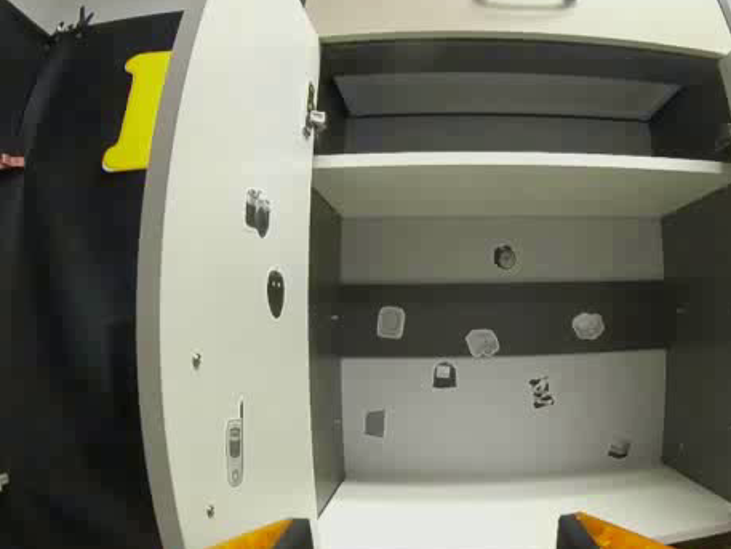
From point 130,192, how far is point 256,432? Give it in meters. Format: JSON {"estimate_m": 0.774}
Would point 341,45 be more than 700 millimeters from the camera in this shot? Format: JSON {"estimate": false}
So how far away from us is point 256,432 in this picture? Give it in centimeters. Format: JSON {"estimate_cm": 34.1}
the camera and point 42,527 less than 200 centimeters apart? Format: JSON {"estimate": true}
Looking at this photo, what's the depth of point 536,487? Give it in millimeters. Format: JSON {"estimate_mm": 611}
